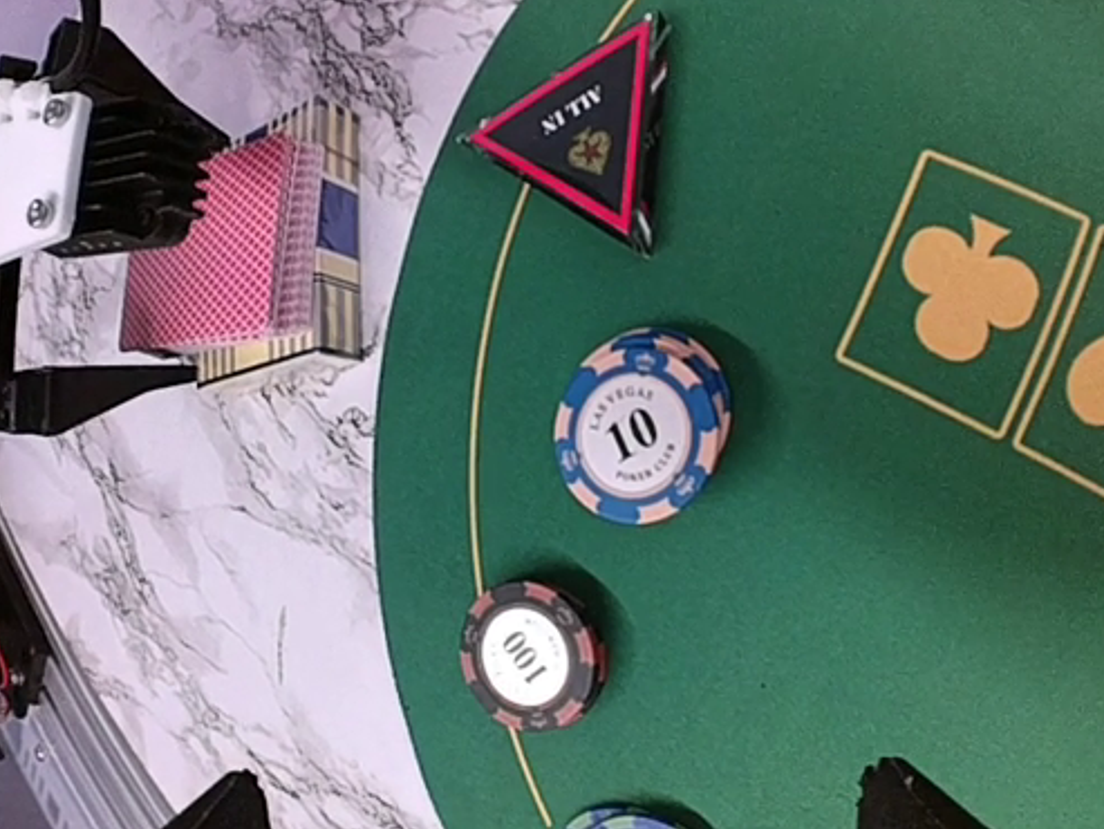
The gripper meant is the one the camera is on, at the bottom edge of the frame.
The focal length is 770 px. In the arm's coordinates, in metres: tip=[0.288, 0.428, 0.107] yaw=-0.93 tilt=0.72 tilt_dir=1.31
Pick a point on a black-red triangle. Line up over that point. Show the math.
Black-red triangle: at (581, 137)
Going straight down, the gripper lands at: (749, 677)
Error right in the picture: about -0.037 m
Error up in the picture: about 0.136 m
Picture right, in the arm's axes = (cos(yaw), sin(yaw)) = (cos(-0.93), sin(-0.93)) = (0.598, -0.802)
Picture up, in the arm's axes = (-sin(yaw), cos(yaw)) = (0.802, 0.598)
Move = error right * picture right + error up * picture up = -0.037 * (0.598, -0.802) + 0.136 * (0.802, 0.598) = (0.087, 0.111) m
Target = tip + move = (0.288, 0.428) + (0.087, 0.111) = (0.375, 0.539) m
Distance to move = sqrt(0.087^2 + 0.111^2) = 0.141 m
Lined up before moving (within 0.02 m)? 0.141 >= 0.02, so no
